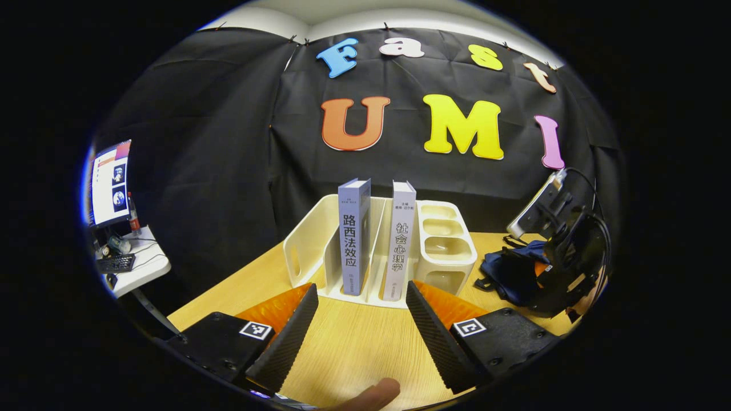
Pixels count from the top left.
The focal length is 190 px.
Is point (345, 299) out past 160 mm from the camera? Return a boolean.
True
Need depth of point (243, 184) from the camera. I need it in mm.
670 mm
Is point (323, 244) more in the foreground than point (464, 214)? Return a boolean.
True
